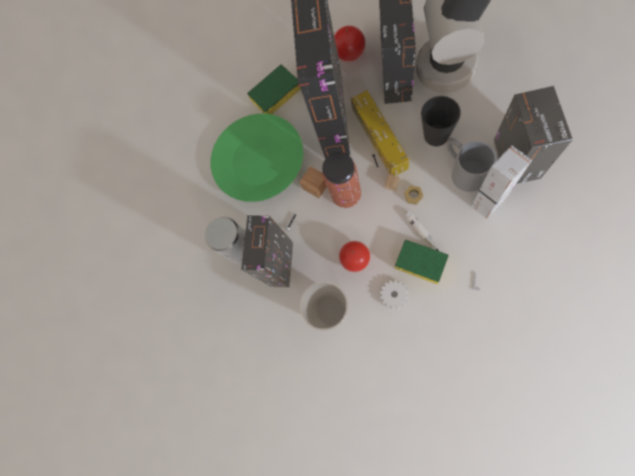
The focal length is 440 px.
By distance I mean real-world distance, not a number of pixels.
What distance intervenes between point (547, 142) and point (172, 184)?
2.430ft

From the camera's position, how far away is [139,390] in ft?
2.847

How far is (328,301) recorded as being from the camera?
846 millimetres

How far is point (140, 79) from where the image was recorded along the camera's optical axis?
3.500 feet

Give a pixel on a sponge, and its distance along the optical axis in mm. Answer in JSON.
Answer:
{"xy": [421, 261], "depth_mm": 811}

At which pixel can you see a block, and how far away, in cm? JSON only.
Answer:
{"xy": [314, 182], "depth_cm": 87.6}

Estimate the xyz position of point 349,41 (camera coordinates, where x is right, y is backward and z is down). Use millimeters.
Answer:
(67, -920, -411)

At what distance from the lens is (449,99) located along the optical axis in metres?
0.825

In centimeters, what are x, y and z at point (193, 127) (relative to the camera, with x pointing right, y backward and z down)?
(-28.2, -100.6, -25.3)

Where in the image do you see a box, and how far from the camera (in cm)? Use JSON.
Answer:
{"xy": [319, 73], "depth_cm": 66.1}

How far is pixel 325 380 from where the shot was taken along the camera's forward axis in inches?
32.04

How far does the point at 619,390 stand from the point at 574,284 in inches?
7.24

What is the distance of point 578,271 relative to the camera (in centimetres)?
79.0

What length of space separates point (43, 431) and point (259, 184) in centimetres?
65.8

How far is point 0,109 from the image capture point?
1117mm

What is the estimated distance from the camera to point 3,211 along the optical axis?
103.3 centimetres

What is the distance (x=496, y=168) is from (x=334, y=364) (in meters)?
0.443

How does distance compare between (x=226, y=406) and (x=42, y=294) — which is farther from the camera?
(x=42, y=294)

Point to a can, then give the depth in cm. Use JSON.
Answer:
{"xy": [226, 238], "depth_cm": 78.8}

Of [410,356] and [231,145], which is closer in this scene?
[410,356]

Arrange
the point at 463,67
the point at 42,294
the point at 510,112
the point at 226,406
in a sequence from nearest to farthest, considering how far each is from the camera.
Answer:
1. the point at 510,112
2. the point at 226,406
3. the point at 463,67
4. the point at 42,294
